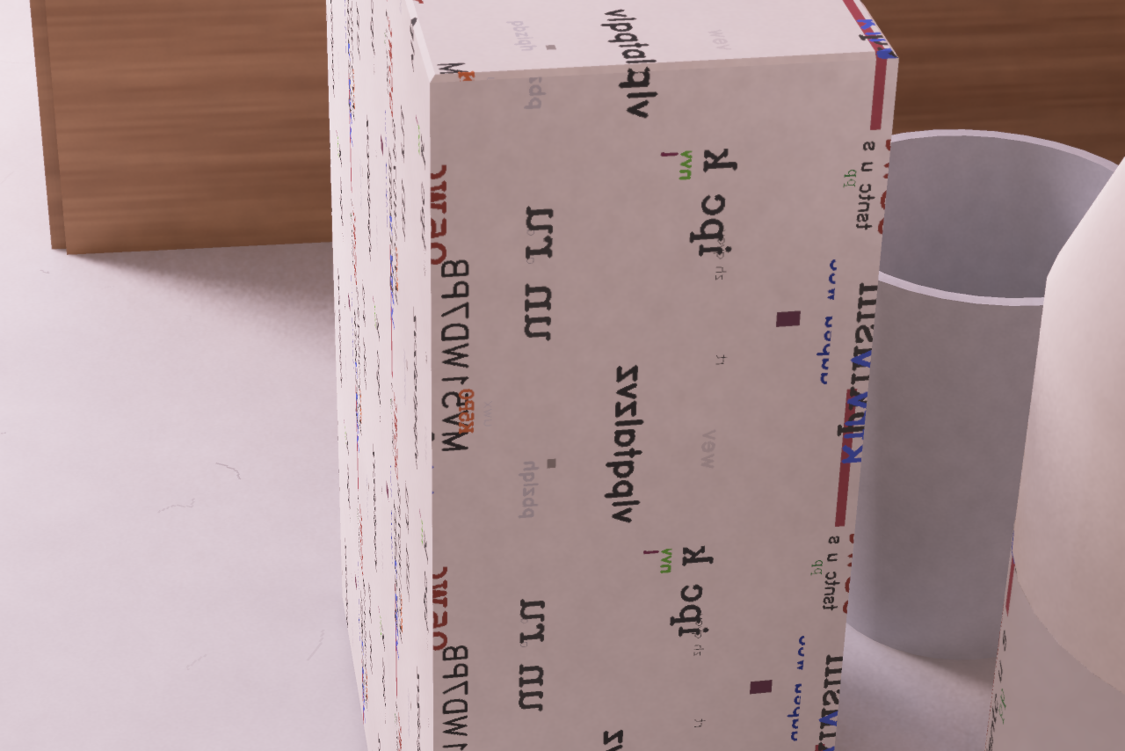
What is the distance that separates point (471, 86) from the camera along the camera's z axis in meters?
0.346

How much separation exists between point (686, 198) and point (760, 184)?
10mm

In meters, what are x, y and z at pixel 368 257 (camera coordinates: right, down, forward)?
(-0.033, -0.020, 0.454)

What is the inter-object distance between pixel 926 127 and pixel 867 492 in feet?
0.664

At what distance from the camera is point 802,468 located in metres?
0.386

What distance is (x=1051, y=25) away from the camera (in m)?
0.716

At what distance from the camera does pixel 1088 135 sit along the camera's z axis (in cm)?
73.6

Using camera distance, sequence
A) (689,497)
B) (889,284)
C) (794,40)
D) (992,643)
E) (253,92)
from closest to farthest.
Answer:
(794,40)
(689,497)
(889,284)
(992,643)
(253,92)

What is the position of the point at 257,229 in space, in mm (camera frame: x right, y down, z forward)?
(-81, -39, 715)

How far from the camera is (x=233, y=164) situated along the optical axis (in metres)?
0.704

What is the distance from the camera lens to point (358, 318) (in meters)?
0.486

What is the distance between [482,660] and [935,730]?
0.178 m

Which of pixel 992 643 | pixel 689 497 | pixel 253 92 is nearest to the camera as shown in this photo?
pixel 689 497

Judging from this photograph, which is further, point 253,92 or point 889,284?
point 253,92

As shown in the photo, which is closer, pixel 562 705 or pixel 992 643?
pixel 562 705

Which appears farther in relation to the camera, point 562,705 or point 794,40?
point 562,705

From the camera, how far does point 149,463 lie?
0.625m

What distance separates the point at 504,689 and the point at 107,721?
0.170 m

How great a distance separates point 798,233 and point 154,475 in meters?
0.288

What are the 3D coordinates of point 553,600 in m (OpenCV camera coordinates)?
(-0.001, 0.033, 0.391)

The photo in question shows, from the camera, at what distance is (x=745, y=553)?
0.393 meters

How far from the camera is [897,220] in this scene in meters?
0.576

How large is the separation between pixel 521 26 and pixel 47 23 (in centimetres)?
34.3
